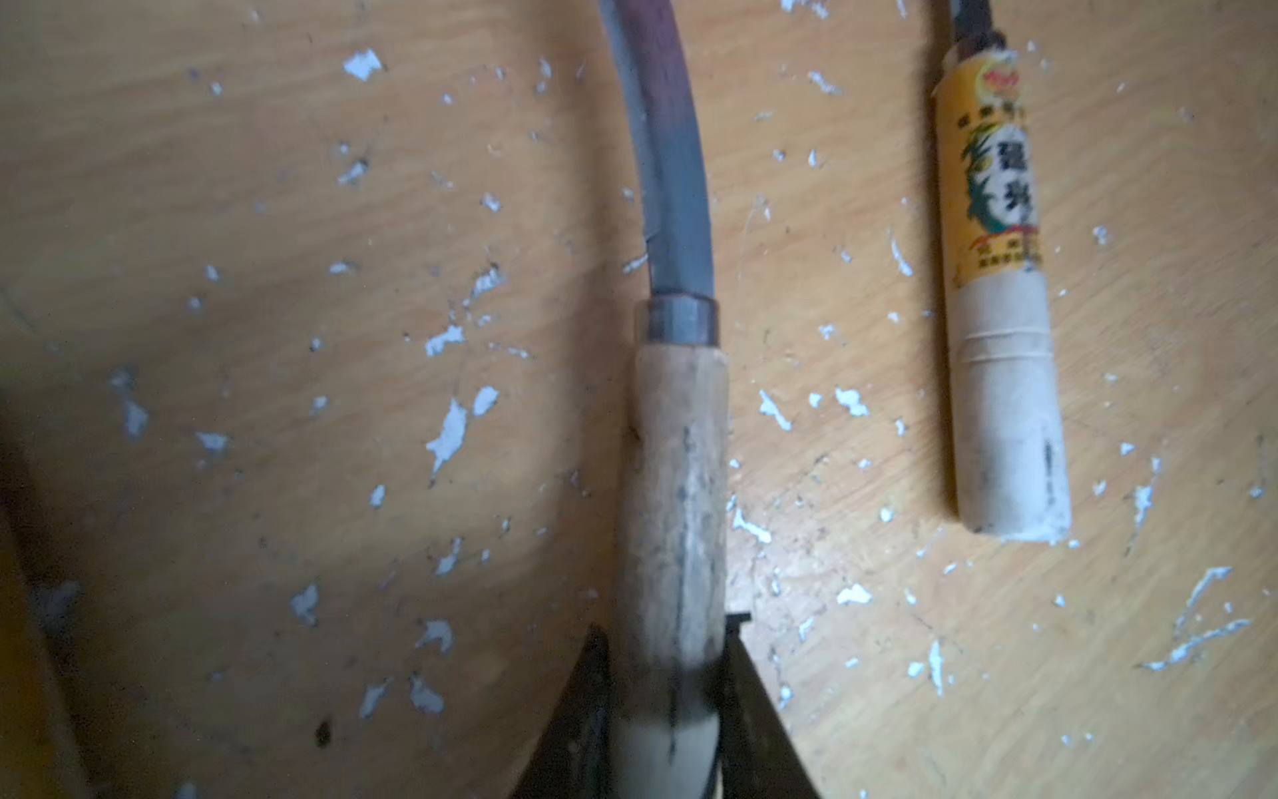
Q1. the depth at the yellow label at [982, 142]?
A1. 12.5 cm.

